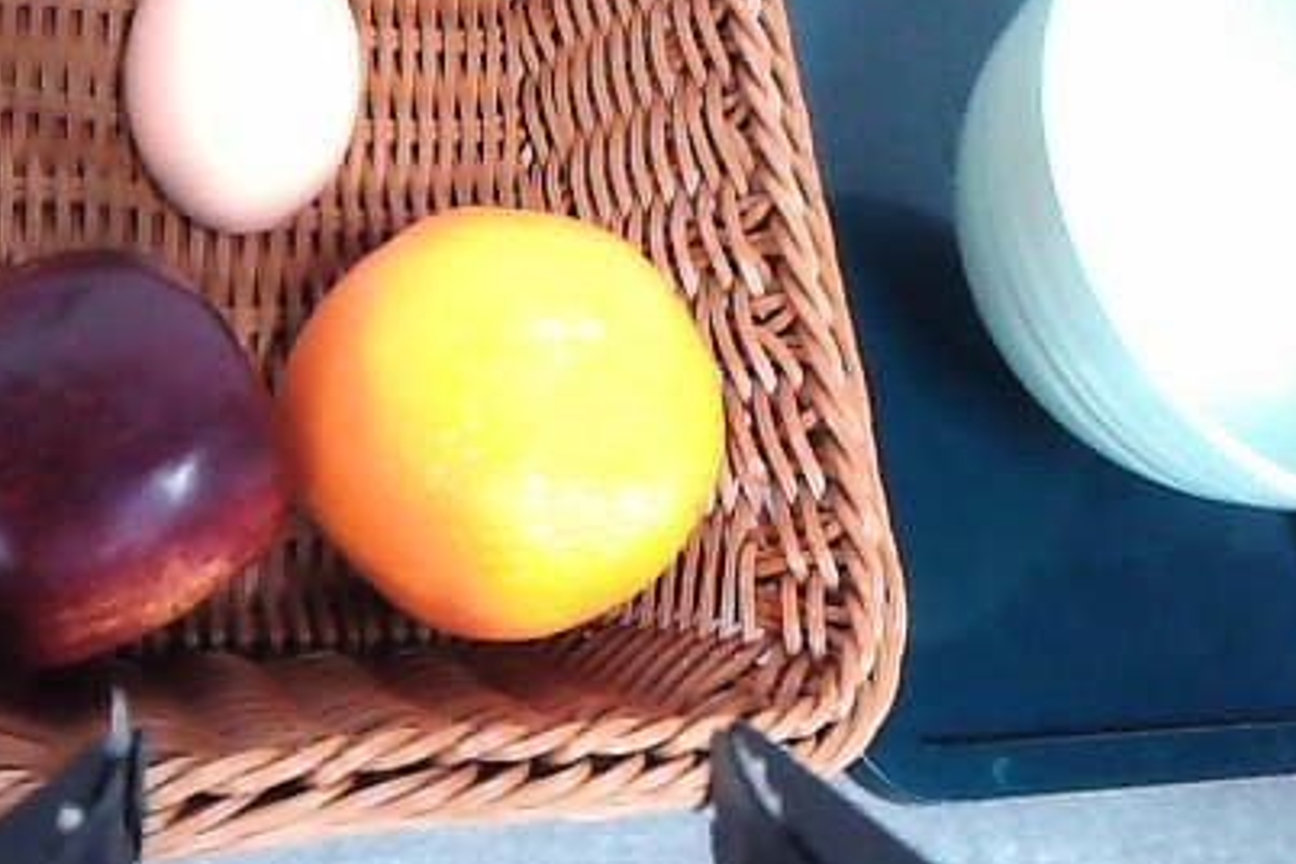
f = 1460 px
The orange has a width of 0.073 metres.
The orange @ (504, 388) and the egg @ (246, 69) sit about 0.080 metres from each other.
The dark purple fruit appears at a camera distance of 0.208 metres.
